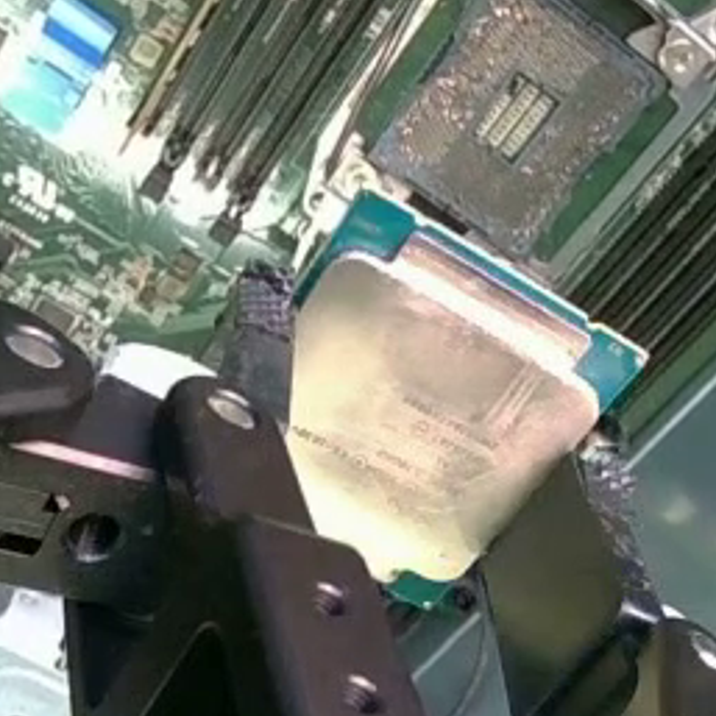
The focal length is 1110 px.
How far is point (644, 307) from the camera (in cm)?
31.0
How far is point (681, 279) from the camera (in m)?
0.302
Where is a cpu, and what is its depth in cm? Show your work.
Pixel: (444, 391)
Edges: (296, 324), (537, 480)
Span in pixels = √((537 - 296)² + (480 - 324)²) = 287 px
Physical span ≈ 4.0 cm
Distance from the camera = focal length · physical span / span in pixels = 1110 · 4.0 / 287 = 15.5 cm
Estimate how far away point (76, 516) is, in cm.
10.4
